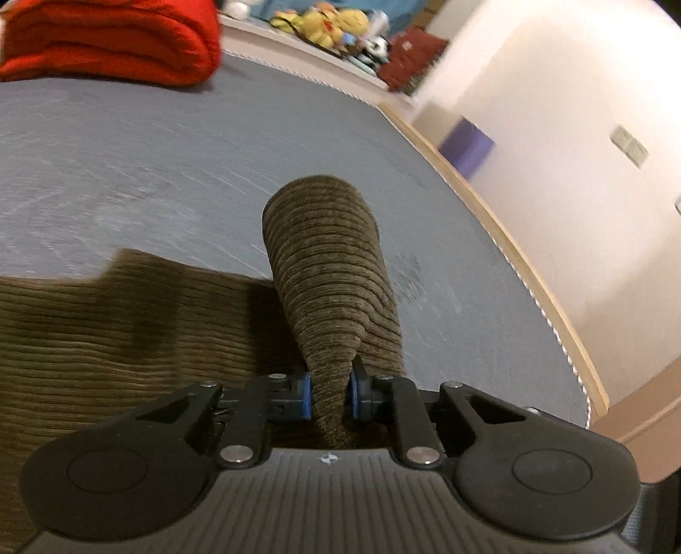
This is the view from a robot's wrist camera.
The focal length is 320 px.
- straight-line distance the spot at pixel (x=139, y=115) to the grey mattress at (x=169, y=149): 130mm
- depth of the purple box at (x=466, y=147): 1146mm
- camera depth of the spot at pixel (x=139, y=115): 409mm
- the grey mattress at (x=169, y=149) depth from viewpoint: 389mm
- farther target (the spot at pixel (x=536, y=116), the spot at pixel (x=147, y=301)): The spot at pixel (x=536, y=116)
